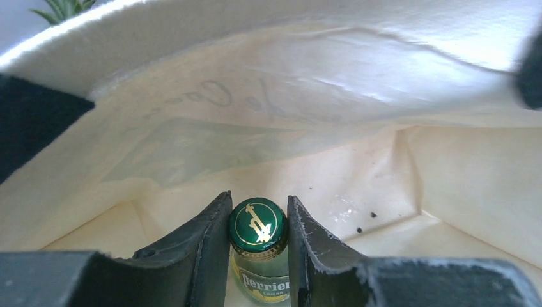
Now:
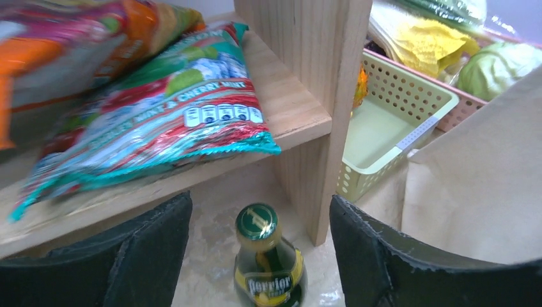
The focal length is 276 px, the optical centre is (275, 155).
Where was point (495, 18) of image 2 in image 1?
out of view
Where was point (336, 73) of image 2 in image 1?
out of view
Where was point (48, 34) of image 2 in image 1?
out of view
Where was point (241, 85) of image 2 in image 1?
out of view
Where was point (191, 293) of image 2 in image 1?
out of view
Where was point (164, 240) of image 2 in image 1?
on the gripper
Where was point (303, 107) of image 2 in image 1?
out of view
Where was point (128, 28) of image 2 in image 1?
out of view
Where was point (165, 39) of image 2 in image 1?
out of view
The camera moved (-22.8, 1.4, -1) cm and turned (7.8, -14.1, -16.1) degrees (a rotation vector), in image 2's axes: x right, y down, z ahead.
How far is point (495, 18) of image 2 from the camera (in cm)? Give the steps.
In image 1: out of view, so can't triangulate
Depth by eye ~ 48.2 cm
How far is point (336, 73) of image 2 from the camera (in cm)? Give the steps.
In image 1: out of view, so can't triangulate
Depth by eye ~ 15.9 cm
